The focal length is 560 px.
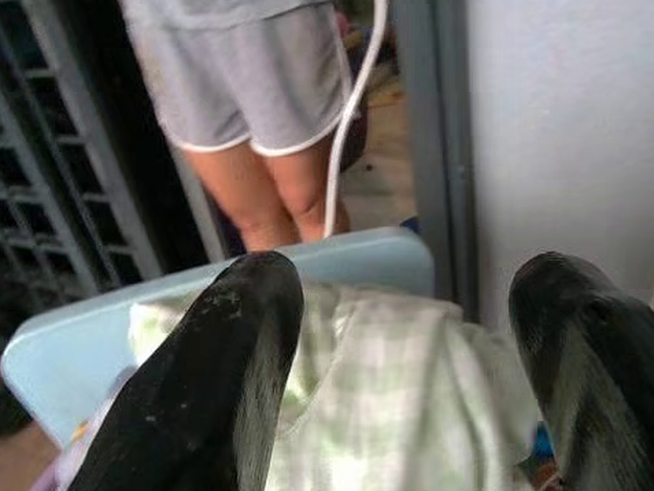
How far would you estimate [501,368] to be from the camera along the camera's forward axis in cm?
31.3

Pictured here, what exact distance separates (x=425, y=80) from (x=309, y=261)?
1.243 ft

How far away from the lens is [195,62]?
2.914 feet

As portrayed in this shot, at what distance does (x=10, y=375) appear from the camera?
48.5 centimetres

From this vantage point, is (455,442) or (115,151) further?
(115,151)

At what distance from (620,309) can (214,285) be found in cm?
5.8

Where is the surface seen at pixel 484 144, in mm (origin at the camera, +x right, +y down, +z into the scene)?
(234, -150, 806)

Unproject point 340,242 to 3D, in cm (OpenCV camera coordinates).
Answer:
(1.3, -0.4, 48.8)

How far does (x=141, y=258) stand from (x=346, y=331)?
3.500 feet

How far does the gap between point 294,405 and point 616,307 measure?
0.22 metres

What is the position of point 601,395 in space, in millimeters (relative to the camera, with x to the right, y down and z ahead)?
(35, 19, 68)

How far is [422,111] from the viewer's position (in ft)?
2.50

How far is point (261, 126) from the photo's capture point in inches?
36.28

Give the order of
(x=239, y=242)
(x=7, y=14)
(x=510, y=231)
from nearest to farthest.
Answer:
1. (x=510, y=231)
2. (x=7, y=14)
3. (x=239, y=242)

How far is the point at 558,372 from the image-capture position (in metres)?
0.08

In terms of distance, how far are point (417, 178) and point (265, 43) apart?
12.21 inches

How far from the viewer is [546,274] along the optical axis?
0.09 m

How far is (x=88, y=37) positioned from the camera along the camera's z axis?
106.8 centimetres

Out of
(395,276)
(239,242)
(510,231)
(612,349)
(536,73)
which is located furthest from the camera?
(239,242)

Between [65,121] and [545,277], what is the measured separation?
4.138 ft

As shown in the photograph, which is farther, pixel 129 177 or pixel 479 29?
pixel 129 177

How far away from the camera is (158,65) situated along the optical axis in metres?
0.90

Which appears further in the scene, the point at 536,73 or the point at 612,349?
the point at 536,73
